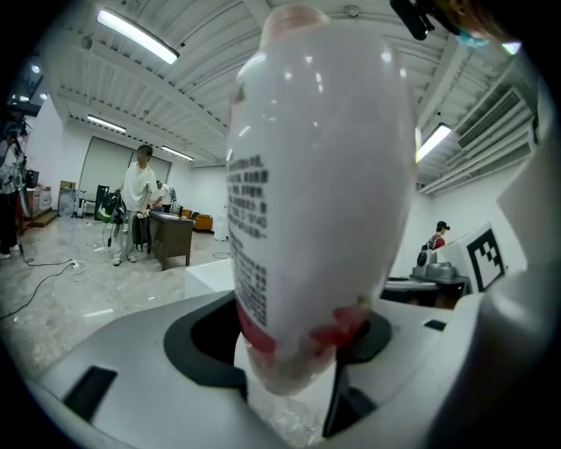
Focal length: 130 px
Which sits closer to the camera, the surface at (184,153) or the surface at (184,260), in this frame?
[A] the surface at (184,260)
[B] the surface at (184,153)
A
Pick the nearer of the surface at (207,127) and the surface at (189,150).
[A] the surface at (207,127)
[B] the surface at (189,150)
A
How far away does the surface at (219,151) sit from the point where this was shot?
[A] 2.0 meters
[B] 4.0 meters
B
